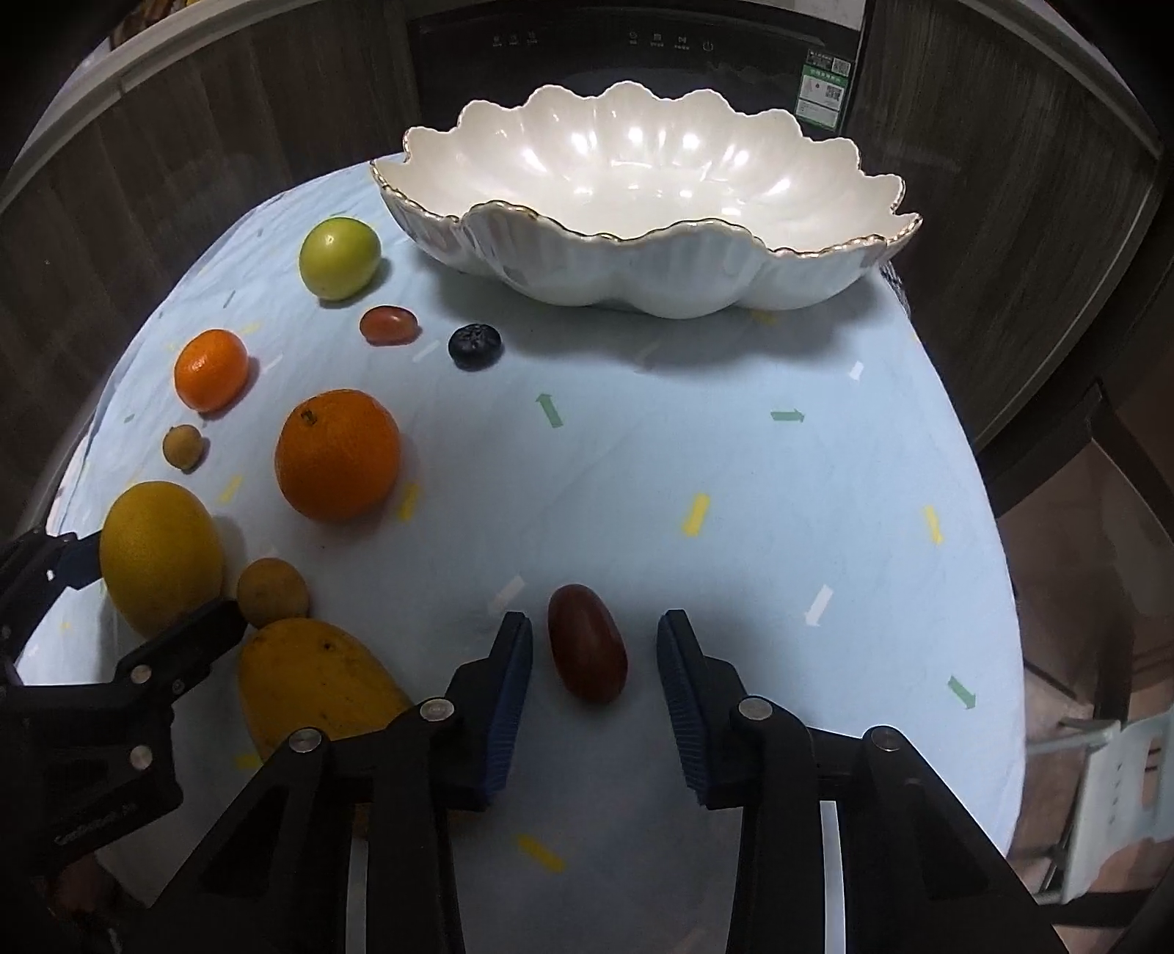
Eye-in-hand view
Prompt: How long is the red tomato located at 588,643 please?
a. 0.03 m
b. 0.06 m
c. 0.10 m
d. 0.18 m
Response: a

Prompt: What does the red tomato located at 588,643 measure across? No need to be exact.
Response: 0.02 m

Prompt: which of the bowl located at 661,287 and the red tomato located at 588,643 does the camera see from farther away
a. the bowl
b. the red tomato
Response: a

